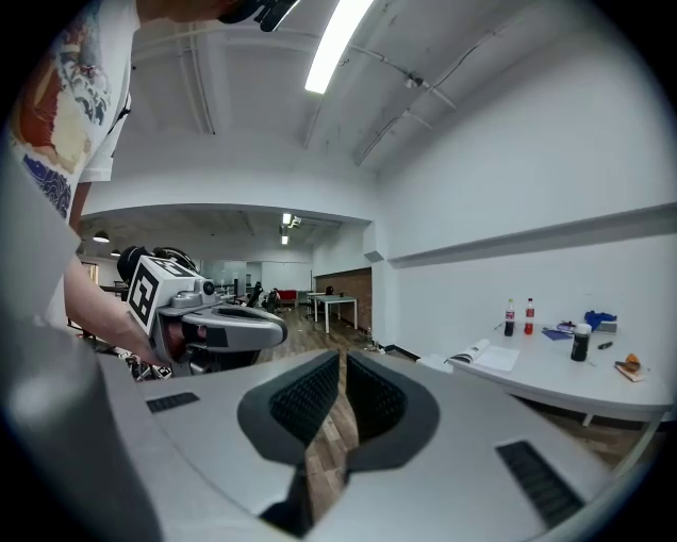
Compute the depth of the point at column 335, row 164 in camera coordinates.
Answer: 8.4 feet
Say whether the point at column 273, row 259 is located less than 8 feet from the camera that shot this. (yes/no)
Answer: no
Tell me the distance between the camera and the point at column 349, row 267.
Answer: 13.8 feet
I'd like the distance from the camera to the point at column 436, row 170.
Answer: 5.4 feet
